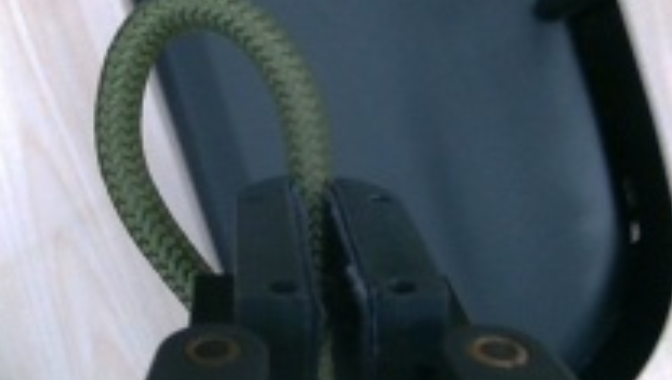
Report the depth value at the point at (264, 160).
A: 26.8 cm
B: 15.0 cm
A
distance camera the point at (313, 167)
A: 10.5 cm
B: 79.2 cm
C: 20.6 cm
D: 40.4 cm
A
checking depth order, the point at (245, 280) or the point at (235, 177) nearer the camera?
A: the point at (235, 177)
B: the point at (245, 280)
B
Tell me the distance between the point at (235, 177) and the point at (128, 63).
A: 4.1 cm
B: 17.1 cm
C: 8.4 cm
B
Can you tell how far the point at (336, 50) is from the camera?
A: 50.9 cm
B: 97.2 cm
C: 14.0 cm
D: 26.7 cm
D
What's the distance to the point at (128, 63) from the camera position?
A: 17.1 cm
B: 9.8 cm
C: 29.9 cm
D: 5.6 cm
B
